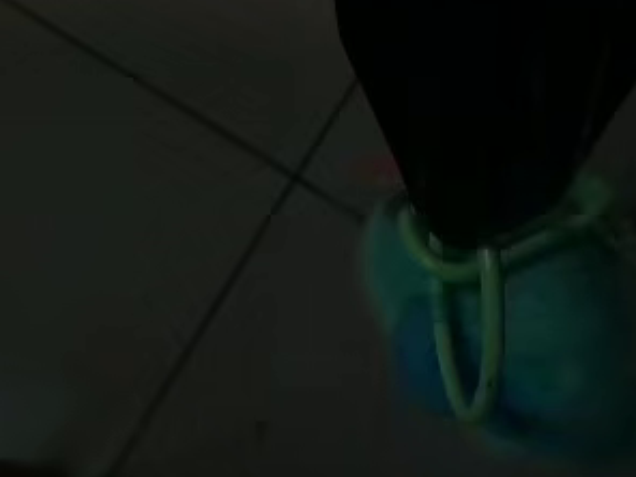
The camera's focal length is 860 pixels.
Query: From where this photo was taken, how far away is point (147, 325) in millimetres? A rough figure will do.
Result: 648 mm
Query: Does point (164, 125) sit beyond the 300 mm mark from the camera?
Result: Yes
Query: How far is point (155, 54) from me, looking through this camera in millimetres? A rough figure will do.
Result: 676 mm
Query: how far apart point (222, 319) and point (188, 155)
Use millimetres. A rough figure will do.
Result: 124 mm
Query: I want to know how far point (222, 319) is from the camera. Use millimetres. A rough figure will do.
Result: 638 mm
